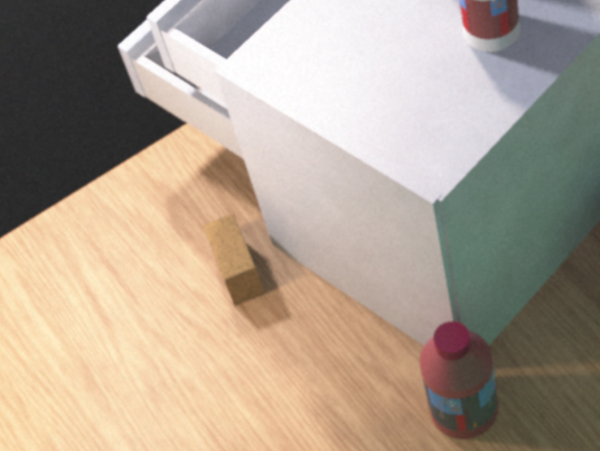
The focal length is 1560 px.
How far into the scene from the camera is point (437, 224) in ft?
3.975

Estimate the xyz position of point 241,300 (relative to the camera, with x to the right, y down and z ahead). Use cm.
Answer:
(-5.5, 7.1, 147.3)

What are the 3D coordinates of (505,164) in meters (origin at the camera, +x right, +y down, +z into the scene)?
(0.164, -0.048, 1.243)

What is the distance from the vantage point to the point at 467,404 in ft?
4.285

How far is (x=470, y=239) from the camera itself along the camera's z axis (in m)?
1.262

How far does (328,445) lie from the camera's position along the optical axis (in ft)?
4.514

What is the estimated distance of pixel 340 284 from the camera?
1457 millimetres

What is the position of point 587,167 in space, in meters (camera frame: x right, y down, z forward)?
(0.255, -0.051, 1.375)

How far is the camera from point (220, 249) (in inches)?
57.46

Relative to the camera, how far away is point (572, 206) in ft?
4.568

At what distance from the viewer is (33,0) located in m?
1.871

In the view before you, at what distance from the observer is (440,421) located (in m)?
1.345
